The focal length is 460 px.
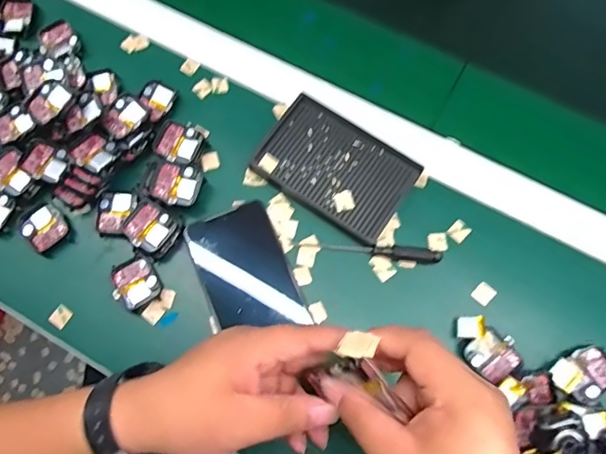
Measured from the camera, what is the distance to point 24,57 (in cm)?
44.7

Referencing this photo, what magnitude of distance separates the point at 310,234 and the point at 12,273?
271 mm

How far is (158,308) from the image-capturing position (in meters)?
0.403

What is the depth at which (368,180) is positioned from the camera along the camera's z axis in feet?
1.408

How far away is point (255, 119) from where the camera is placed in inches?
18.18

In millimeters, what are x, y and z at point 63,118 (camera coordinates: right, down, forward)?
(-221, -100, 417)

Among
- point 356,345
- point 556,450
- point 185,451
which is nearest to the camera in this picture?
point 356,345

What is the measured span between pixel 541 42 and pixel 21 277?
26.61 inches

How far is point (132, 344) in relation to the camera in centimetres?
39.7

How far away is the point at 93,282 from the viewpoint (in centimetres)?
40.5

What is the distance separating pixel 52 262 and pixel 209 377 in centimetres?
22.2

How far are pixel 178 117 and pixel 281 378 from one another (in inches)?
10.68

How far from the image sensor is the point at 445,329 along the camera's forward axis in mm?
413

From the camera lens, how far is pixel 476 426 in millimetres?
236

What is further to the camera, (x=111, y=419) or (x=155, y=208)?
(x=155, y=208)

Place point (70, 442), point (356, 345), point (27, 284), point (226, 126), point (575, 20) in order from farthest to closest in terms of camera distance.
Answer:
point (575, 20) → point (226, 126) → point (27, 284) → point (70, 442) → point (356, 345)

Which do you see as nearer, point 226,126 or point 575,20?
point 226,126

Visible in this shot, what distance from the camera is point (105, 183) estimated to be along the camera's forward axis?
41.6 cm

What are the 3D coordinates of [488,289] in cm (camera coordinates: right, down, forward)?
(16.3, 5.5, 41.9)

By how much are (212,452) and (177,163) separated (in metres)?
0.248

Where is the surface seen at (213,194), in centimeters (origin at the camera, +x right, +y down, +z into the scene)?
(-8.5, -3.1, 43.6)

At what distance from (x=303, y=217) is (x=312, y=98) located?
4.54 inches
